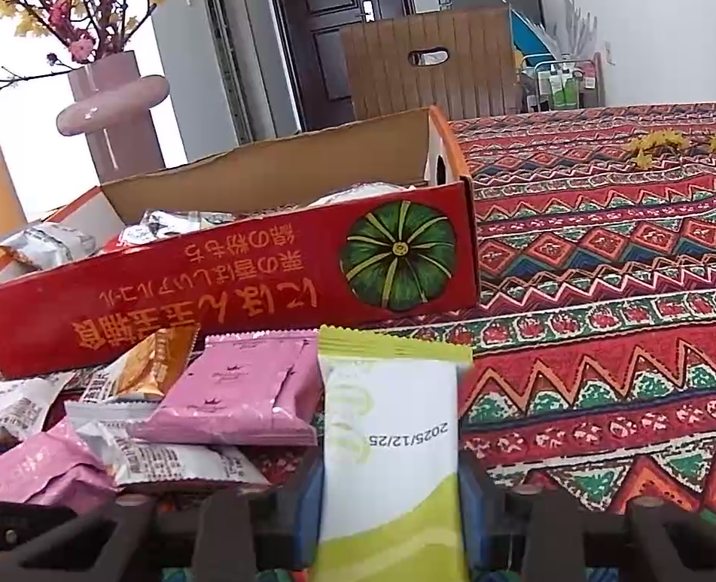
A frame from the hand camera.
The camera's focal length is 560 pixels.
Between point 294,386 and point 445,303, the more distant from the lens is point 445,303.
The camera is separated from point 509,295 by 0.29 m.
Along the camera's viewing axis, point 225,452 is 0.20 m out.
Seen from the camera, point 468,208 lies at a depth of 0.26 m.
